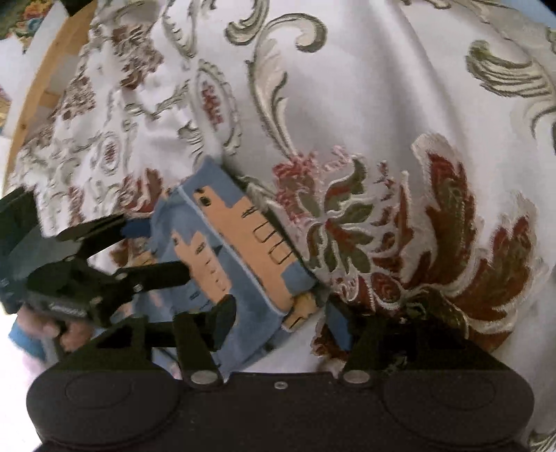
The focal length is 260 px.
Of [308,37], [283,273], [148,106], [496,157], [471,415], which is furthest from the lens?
[148,106]

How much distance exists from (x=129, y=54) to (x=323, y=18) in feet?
1.344

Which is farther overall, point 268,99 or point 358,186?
point 268,99

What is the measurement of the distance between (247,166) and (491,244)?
146 millimetres

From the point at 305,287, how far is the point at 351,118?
0.099 meters

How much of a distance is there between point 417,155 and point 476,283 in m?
0.049

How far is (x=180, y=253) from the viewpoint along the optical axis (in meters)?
0.221

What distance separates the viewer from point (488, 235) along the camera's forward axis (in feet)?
0.216

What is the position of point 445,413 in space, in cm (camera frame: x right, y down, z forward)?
(3.5, 3.7, 3.8)

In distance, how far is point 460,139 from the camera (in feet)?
0.218

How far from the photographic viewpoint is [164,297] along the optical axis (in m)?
0.246

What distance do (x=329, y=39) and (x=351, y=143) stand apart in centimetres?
5.2

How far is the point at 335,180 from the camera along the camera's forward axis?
115 mm

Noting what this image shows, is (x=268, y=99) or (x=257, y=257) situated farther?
(x=257, y=257)

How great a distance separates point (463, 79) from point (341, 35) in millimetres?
57

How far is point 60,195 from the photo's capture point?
0.447 metres

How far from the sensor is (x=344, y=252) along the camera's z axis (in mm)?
123

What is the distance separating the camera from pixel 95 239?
203mm

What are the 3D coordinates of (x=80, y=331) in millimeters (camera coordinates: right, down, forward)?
(-194, 87, 182)

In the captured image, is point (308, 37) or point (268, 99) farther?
point (268, 99)

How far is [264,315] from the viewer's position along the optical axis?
17.1cm

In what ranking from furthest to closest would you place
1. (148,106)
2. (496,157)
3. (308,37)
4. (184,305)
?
(148,106) → (184,305) → (308,37) → (496,157)

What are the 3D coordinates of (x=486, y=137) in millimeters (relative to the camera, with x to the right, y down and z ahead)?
(68, -34, 62)
